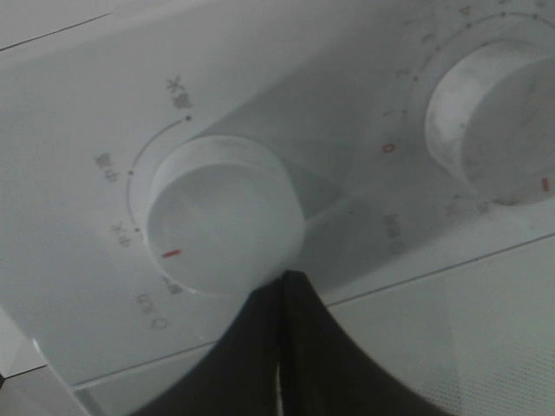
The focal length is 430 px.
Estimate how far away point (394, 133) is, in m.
0.112
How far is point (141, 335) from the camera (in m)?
0.130
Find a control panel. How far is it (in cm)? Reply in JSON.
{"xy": [79, 139], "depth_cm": 10.2}
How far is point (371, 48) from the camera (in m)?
0.102
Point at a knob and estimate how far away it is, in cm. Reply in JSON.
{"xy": [221, 217], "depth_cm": 9.8}
